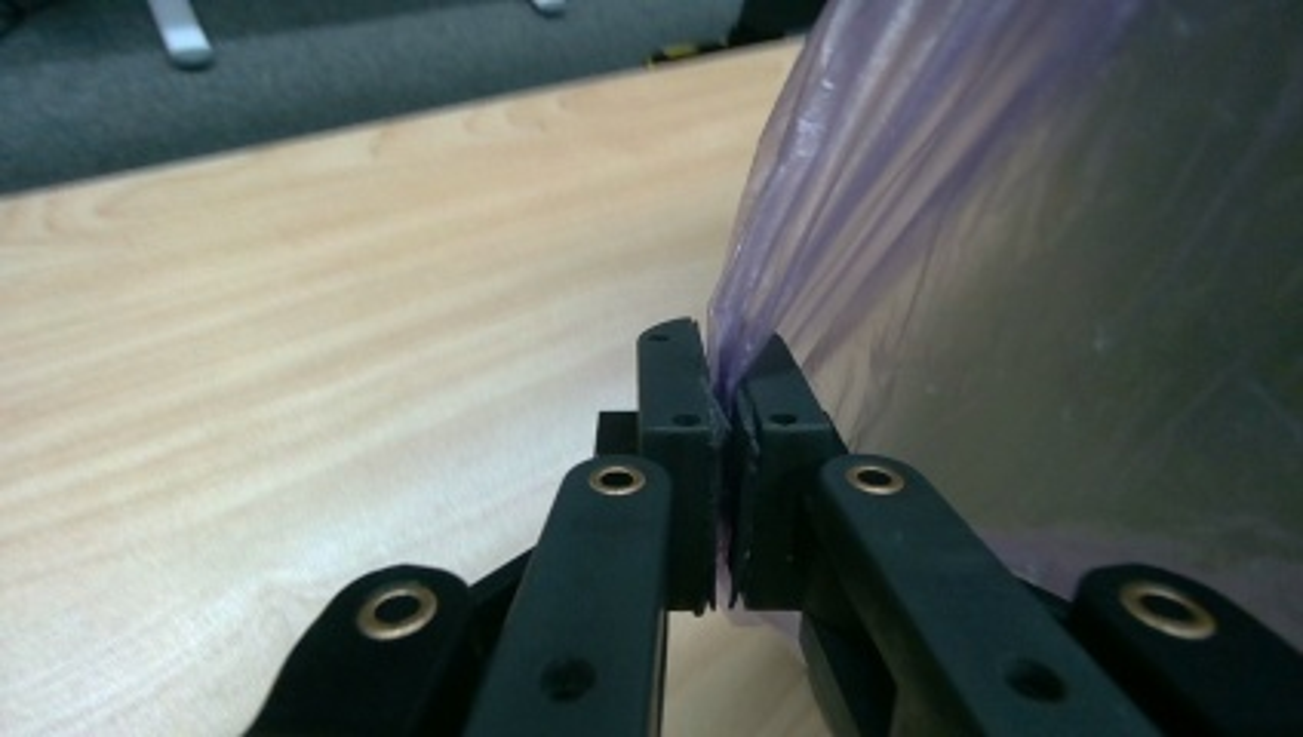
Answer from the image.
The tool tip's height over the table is 93 millimeters.
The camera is 180 millimeters above the table.
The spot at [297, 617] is 0 millimeters above the table.
